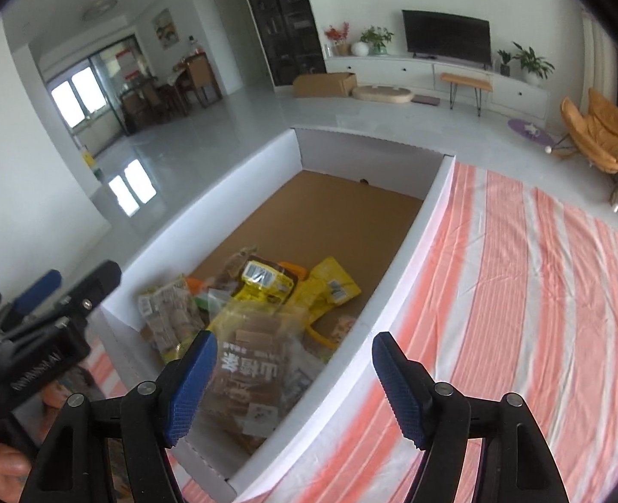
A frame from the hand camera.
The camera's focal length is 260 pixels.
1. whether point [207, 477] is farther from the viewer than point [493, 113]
no
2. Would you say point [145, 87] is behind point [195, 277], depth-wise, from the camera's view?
yes
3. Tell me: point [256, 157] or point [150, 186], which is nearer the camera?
point [256, 157]
